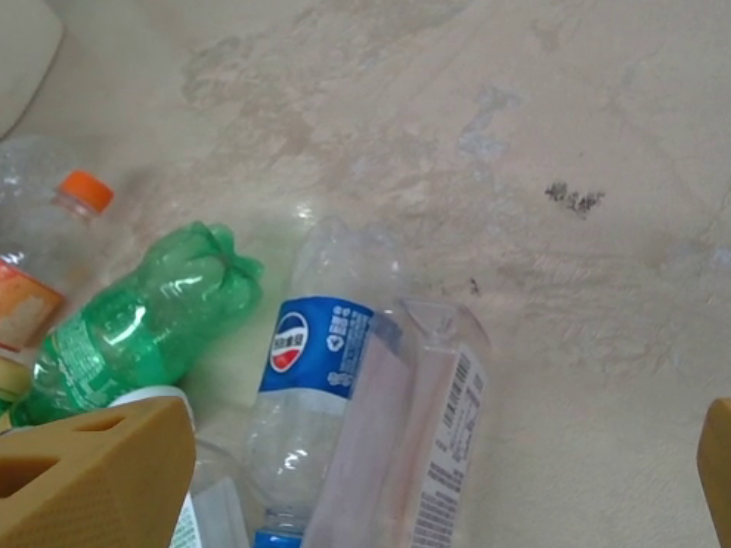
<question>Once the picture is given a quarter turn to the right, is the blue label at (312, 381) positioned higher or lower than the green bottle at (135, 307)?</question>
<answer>lower</answer>
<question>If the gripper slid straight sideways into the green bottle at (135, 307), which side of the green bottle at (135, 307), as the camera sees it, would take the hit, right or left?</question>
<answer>right</answer>
